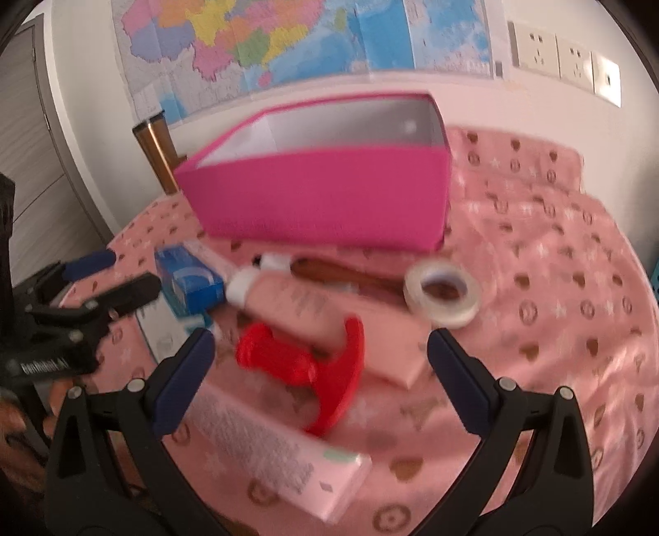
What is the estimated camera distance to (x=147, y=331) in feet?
0.594

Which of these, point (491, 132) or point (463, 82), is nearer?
point (463, 82)

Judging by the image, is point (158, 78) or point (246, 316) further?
point (158, 78)

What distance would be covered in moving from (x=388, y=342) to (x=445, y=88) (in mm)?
390

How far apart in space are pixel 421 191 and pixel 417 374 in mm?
132

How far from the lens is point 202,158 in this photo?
0.948 ft

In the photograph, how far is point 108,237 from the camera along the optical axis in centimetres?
108.3

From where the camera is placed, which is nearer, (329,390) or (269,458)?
(269,458)

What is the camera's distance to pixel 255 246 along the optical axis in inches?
10.85

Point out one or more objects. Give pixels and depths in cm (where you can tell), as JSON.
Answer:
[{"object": "red clip", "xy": [312, 367], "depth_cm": 13.8}, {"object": "tape roll", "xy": [442, 294], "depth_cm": 17.3}, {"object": "brown handle", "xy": [342, 274], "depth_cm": 19.2}, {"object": "pink cloth", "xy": [556, 289]}, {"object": "pink tube", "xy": [312, 305], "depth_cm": 17.2}, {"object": "open pink box", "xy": [321, 197], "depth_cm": 21.6}]

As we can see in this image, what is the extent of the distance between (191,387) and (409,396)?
0.120m

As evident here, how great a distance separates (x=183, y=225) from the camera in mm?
349

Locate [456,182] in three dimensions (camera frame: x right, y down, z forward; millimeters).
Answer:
(191, -106, 303)

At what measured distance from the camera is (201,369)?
0.284ft

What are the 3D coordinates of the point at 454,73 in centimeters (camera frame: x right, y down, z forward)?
(21.1, -29.0, 27.5)

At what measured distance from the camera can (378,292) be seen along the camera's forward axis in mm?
187

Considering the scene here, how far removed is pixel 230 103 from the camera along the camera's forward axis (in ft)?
1.475

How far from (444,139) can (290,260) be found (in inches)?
6.91
